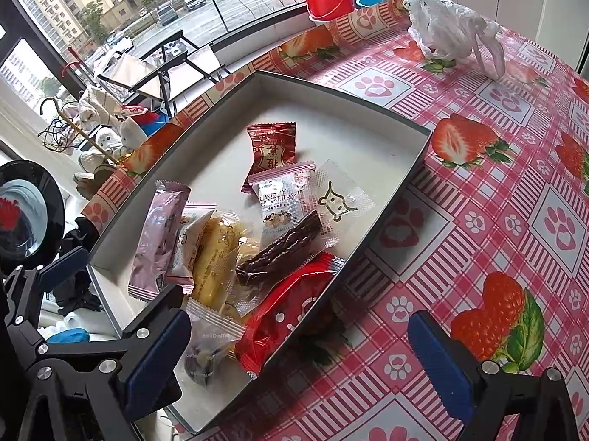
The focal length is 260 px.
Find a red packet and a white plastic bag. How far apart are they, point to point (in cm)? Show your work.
Red packet: at (291, 298), depth ≈ 15.5 cm
White plastic bag: at (430, 29), depth ≈ 21.9 cm
Difference across the image ≈ 34.4 cm
Depth difference = 21.9 − 15.5 = 6.4 cm
Distance = √(difference across the image² + depth difference²) = √(34.4² + 6.4²) = 35.0 cm
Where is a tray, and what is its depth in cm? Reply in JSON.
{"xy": [376, 145], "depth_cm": 21.6}
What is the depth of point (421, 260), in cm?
17.3
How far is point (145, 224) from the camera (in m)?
0.176
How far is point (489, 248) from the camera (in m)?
0.163
